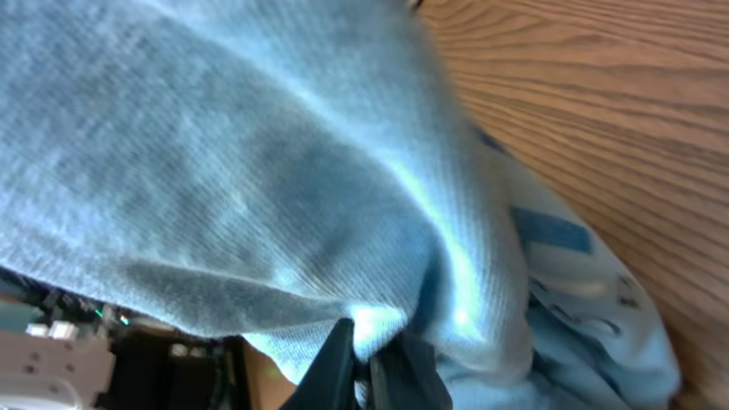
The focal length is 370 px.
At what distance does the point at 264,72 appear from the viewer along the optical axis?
0.066 metres

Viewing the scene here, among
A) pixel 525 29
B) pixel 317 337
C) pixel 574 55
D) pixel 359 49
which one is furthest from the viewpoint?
pixel 525 29

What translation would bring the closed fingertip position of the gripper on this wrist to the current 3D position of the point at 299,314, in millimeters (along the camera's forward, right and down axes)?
(2, -16, -6)

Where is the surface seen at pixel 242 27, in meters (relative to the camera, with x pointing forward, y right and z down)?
(0.061, -0.020, -0.029)

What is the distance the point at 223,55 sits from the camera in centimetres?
6.6

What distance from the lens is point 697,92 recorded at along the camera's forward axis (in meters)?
0.191

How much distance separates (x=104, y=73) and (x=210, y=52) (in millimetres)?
18

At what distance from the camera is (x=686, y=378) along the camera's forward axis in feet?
0.533

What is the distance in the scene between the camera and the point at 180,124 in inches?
2.69

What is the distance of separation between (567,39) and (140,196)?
290 mm

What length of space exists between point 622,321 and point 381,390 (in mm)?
98

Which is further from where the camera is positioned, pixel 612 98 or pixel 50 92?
pixel 612 98

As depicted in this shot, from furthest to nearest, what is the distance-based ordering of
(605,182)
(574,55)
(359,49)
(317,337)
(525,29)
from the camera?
(525,29), (574,55), (605,182), (317,337), (359,49)

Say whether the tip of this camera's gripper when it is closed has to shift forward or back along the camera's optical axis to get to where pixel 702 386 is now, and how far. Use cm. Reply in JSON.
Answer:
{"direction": "forward", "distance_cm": 6.3}

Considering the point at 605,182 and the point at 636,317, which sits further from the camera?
the point at 605,182

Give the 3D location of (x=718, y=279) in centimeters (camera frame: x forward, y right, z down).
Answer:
(16.4, 16.0, 3.4)

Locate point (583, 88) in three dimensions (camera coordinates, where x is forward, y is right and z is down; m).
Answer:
(0.239, 0.145, -0.075)

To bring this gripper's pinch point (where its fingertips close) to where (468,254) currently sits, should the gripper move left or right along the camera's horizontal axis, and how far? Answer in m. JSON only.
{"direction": "right", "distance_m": 0.022}

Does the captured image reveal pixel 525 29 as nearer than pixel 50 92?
No

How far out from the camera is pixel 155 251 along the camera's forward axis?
75 mm

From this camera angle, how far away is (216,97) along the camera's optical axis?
0.222 ft

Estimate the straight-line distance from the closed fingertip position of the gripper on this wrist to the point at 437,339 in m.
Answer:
0.020

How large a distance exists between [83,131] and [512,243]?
3.43 inches

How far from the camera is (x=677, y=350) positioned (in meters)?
0.167

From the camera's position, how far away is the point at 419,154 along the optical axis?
68 millimetres

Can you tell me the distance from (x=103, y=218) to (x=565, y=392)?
177mm
